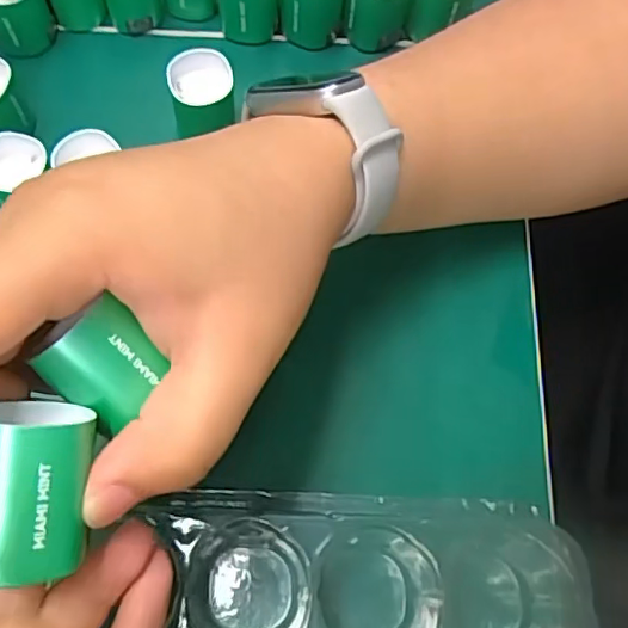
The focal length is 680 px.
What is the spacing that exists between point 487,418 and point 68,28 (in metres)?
0.276

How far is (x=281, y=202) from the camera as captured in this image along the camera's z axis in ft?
0.566

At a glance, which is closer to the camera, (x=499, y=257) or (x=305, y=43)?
(x=499, y=257)

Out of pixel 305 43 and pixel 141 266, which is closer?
pixel 141 266

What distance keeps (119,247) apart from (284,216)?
4.4 cm

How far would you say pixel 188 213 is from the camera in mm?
157

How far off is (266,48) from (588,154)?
0.535 ft

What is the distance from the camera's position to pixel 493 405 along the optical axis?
0.278 meters

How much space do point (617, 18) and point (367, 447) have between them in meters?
0.185

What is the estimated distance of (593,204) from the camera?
295mm

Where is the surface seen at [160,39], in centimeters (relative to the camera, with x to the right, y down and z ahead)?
(-7.9, -14.1, 33.4)

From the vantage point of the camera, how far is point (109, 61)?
334 mm

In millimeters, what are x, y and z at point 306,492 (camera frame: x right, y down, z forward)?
(-4, 66, 255)

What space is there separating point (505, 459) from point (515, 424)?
0.048ft

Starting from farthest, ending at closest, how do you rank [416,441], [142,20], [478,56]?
[142,20], [416,441], [478,56]

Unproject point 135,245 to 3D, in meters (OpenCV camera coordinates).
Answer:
(-0.041, -0.016, 0.150)

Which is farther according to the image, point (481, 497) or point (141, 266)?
point (481, 497)

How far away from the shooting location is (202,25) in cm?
33.7

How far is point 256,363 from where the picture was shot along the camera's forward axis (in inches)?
6.54

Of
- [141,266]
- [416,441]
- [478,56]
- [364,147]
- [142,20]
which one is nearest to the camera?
[141,266]

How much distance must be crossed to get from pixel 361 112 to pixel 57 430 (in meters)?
0.122

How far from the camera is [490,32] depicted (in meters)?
0.249

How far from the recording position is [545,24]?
0.819 ft
